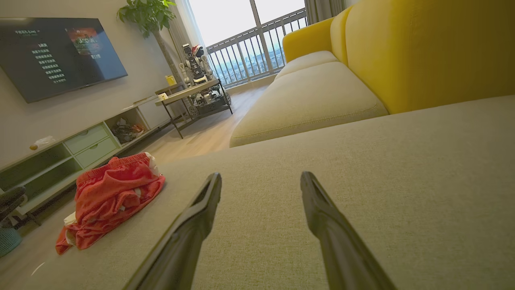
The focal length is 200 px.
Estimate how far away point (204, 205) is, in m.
0.085
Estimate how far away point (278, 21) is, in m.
3.494
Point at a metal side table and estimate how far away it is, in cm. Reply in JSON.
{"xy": [192, 91], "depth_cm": 211.0}
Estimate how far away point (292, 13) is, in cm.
336.6
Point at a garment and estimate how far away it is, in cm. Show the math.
Location: (110, 193)
Endpoints: (83, 173), (119, 225)
Apparent size = sqrt((119 - 83)**2 + (225 - 173)**2) = 63 px
Actual size ~ 12.2 cm
Depth = focal length * actual size / apparent size = 200 * 12.2 / 63 = 38.7 cm
